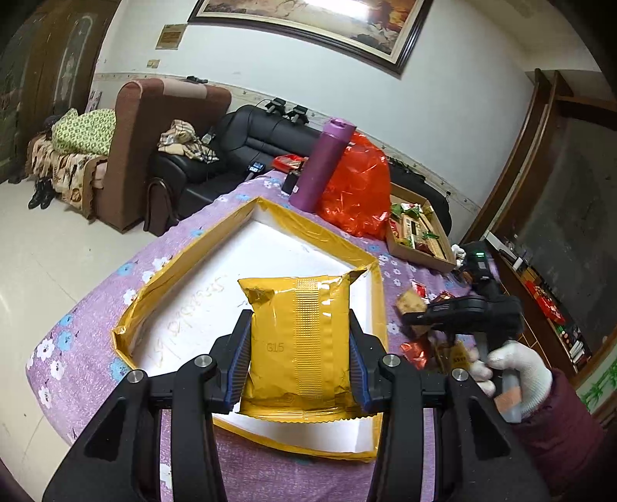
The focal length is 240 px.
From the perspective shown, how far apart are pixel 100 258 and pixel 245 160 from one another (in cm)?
109.3

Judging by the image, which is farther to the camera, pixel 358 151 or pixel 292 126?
pixel 292 126

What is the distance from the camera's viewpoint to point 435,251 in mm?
565

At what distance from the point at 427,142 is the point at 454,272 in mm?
1405

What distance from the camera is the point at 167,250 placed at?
0.828 ft

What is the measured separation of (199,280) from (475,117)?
7.211 ft

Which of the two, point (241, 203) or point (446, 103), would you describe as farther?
point (446, 103)

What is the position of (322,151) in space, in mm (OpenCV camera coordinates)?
(31, -207, 464)

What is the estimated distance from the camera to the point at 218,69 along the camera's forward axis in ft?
4.756

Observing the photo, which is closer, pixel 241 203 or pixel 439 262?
pixel 241 203

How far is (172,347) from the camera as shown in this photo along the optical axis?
16.9 cm

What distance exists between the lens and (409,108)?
1.475 metres

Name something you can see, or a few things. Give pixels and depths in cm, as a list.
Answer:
- purple bottle [321,161]: 47.3 cm
- yellow-taped tray [246,266]: 29.8 cm
- red plastic bag [358,189]: 51.3 cm
- yellow snack packet [298,339]: 9.5 cm

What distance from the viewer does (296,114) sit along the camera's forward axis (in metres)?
1.505

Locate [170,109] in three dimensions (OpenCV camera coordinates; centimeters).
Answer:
(-74.8, -78.4, 97.9)

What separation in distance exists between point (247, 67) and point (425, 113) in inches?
56.96

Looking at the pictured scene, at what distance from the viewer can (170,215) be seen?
117.8 centimetres

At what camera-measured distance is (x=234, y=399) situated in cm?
6.6
